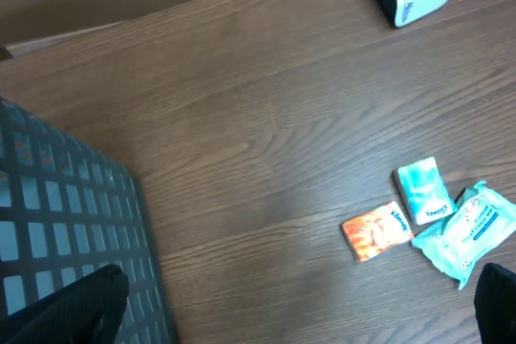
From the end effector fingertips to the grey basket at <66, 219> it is 9.6 inches.
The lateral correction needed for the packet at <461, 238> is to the right.
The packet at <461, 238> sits 14.5 inches from the camera.
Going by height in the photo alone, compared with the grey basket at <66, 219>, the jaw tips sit lower.
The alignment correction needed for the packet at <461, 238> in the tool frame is 8.0 inches to the right and 6.3 inches down.
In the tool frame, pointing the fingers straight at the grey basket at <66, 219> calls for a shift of 7.3 inches to the left and 2.9 inches down.
